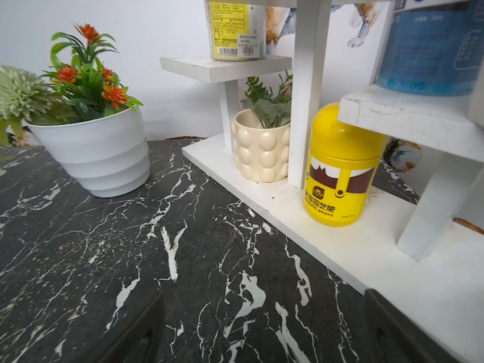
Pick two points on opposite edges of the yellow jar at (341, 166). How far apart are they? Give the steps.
Real size ≈ 7.0 cm
Opposite edges: (309, 155), (373, 178)
Size in pixels = √((373 − 309)² + (178 − 155)²) = 68 px
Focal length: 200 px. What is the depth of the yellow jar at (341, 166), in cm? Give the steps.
Distance = focal length × real size / size in pixels = 200 × 7.0 / 68 = 20.6 cm
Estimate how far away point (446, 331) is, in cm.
16.2
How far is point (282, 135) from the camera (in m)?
0.280
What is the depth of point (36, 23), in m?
0.391
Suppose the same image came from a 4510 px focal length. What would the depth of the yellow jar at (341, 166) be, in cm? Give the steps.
Distance = focal length × real size / size in pixels = 4510 × 7.0 / 68 = 464.3 cm
